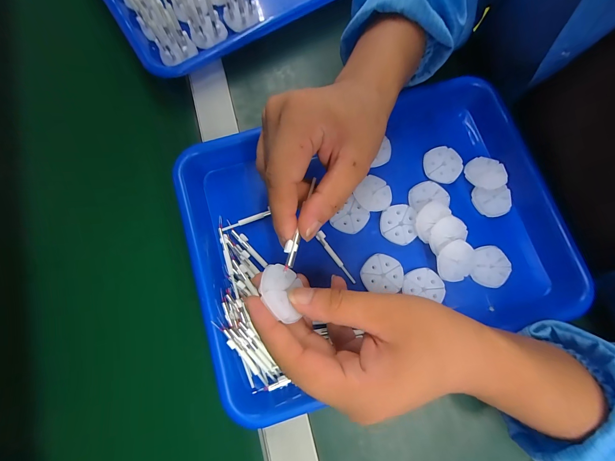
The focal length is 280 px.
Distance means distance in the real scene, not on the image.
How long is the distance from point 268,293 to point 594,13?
281 mm

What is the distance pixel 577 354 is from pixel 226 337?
0.263 meters

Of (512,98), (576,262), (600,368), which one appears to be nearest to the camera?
(600,368)

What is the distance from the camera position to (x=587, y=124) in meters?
0.235

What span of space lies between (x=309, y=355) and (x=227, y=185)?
0.625ft

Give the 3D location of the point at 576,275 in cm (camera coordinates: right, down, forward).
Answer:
(23.8, 4.0, 25.1)

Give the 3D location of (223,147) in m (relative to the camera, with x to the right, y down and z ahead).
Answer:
(-0.080, -0.079, 0.269)

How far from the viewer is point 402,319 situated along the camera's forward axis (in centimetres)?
16.7

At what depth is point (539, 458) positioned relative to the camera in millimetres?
190

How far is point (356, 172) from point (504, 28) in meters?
0.238

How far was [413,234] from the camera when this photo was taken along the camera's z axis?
0.270 meters

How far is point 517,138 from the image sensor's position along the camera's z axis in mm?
299

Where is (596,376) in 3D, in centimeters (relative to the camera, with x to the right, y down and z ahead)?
(19.6, 9.9, 19.2)

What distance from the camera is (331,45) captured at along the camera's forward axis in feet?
1.088

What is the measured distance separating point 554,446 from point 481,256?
0.143 m

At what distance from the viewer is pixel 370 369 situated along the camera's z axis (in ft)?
0.507

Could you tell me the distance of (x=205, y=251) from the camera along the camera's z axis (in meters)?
0.272

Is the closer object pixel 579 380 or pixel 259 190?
pixel 579 380

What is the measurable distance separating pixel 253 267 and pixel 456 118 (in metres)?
0.260

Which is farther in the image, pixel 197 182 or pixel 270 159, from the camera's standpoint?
pixel 197 182

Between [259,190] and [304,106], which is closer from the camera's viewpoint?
[304,106]

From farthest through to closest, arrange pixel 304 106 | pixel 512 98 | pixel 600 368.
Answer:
pixel 512 98
pixel 600 368
pixel 304 106

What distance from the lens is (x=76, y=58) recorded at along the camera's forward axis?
5.036 ft
